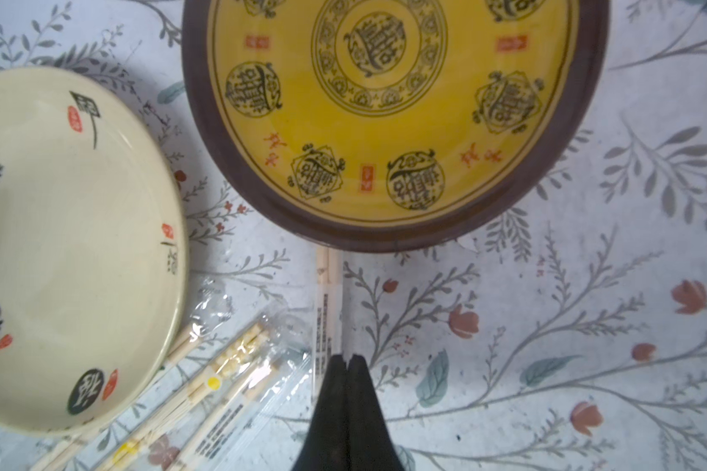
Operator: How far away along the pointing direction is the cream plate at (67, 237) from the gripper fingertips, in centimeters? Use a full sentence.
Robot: For the fingertips to be even with the cream plate at (67, 237), the arm must advance 5.7 centimeters.
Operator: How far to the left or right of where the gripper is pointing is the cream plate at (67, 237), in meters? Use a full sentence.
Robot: The off-center distance of the cream plate at (67, 237) from the gripper centerline is 0.140 meters to the left.
